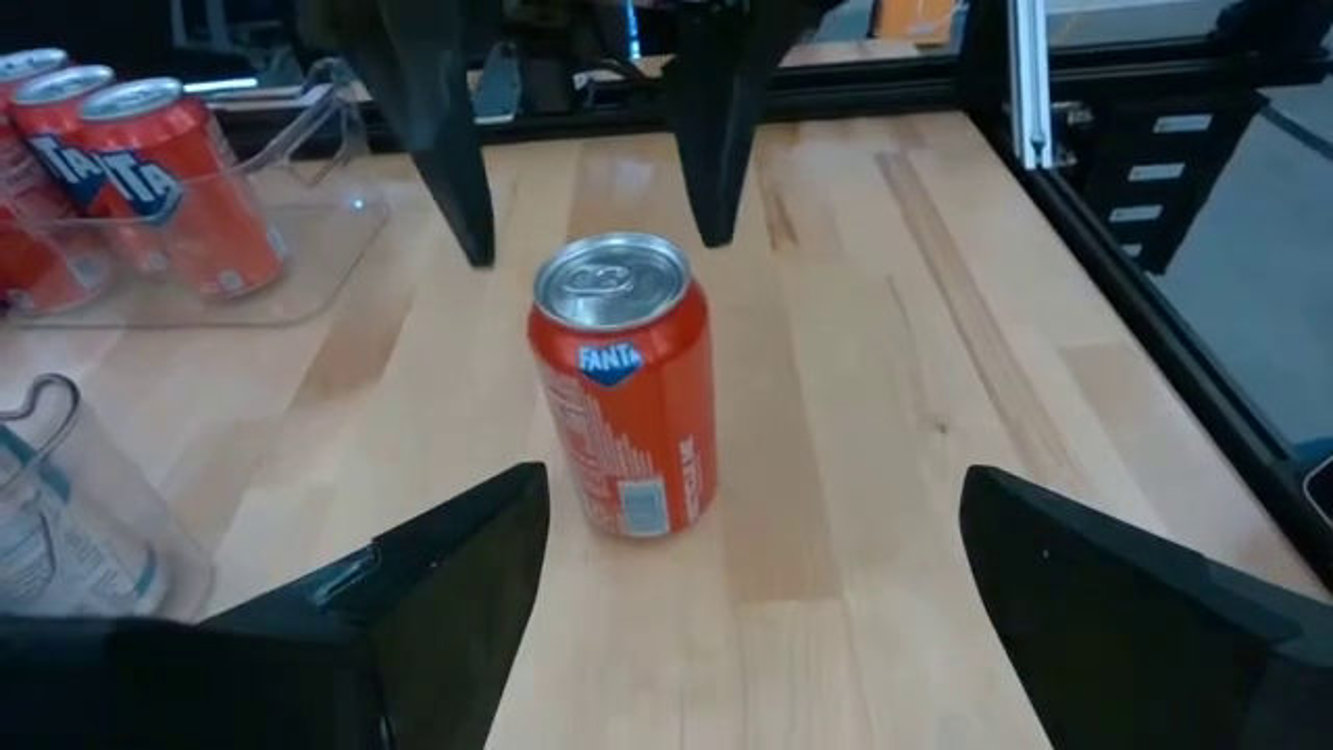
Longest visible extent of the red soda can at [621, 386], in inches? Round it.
That's around 5 inches.
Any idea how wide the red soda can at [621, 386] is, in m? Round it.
0.06 metres
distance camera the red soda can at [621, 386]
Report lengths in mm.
Its depth is about 226 millimetres.
